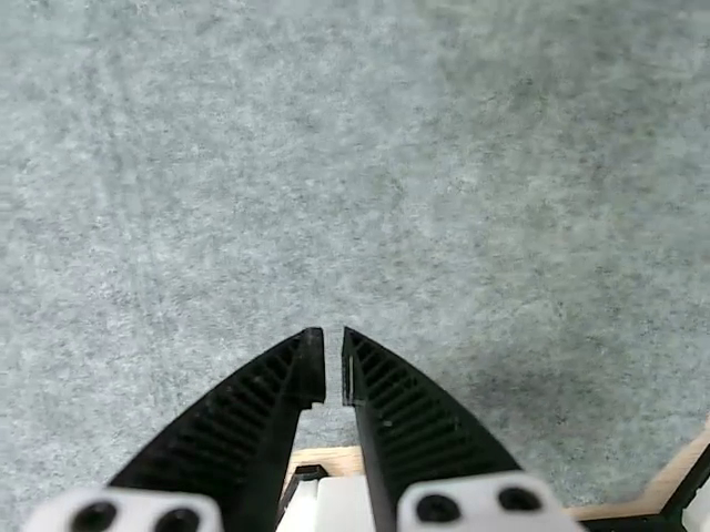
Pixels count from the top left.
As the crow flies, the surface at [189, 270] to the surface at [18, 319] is 9.4 cm.
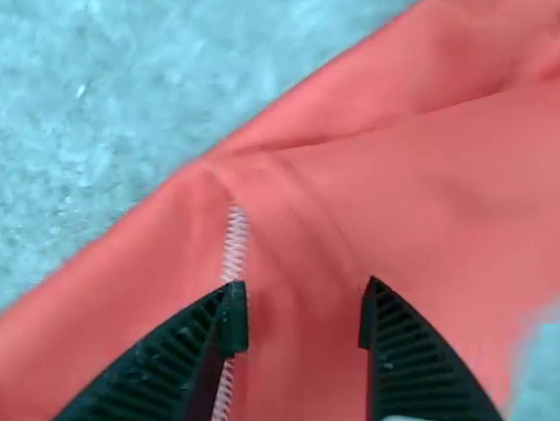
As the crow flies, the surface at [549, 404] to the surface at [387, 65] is 18.6 cm.
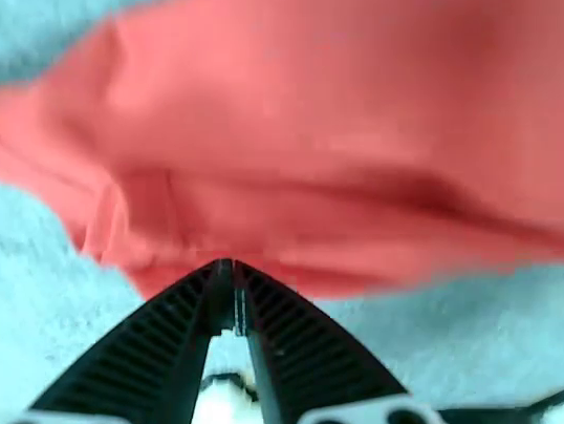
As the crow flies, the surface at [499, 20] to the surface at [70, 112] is 12.3 cm.
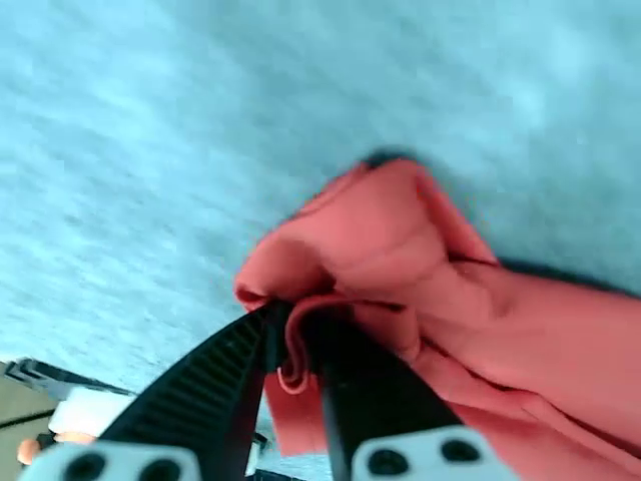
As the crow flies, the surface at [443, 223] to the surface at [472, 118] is 2.1 cm.
